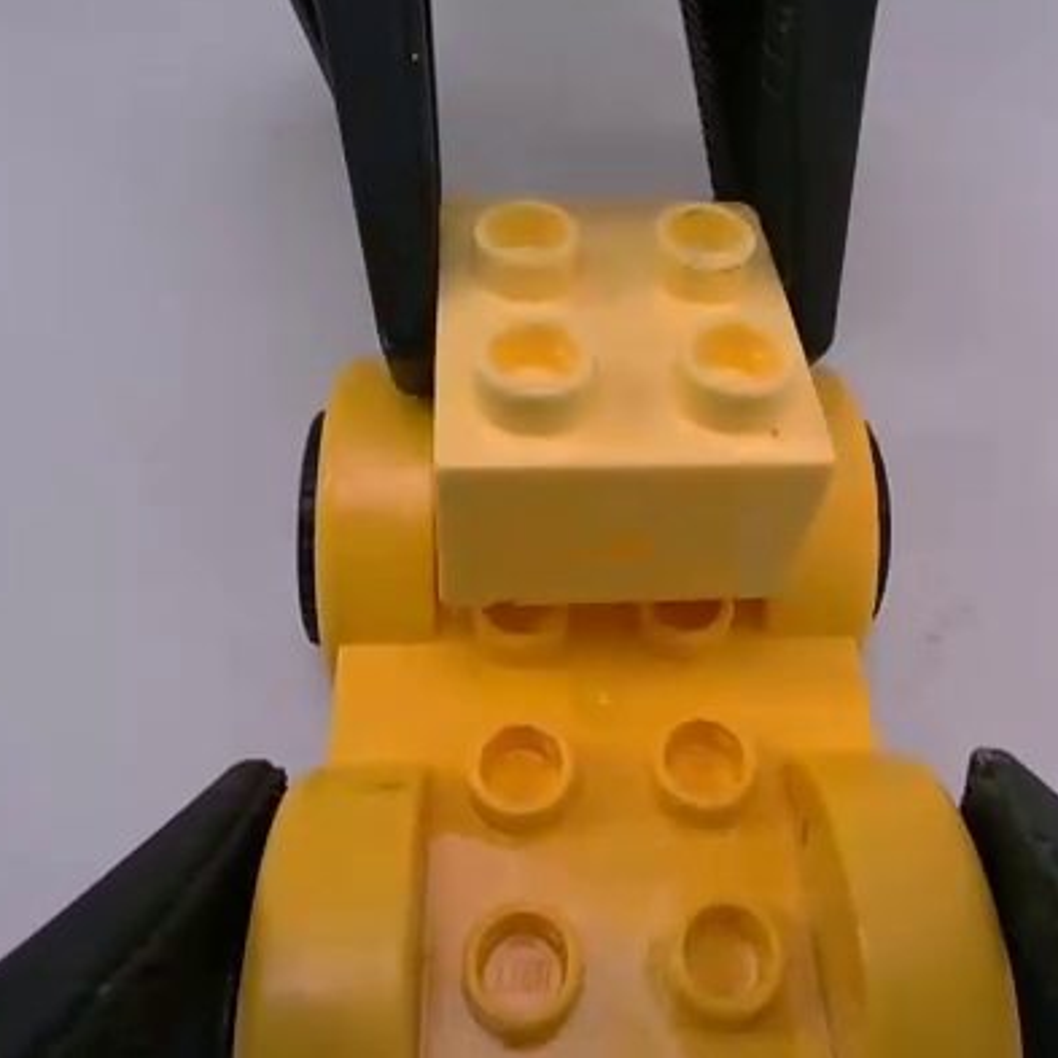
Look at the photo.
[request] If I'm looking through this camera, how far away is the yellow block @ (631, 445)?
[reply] 8.5 cm.
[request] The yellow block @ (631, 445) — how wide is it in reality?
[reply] 3.2 cm.
